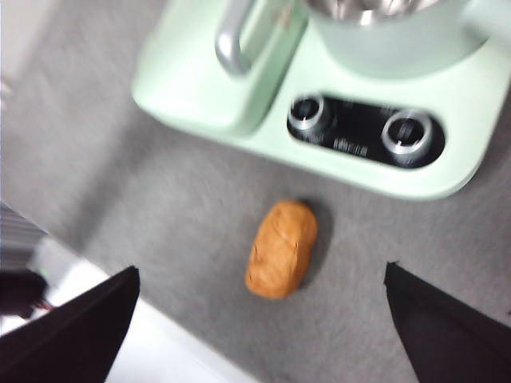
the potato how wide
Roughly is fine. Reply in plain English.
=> From the image, the width of the potato is estimated at 0.06m.
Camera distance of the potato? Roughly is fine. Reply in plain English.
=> Measured from the camera, the potato is 0.32m away.
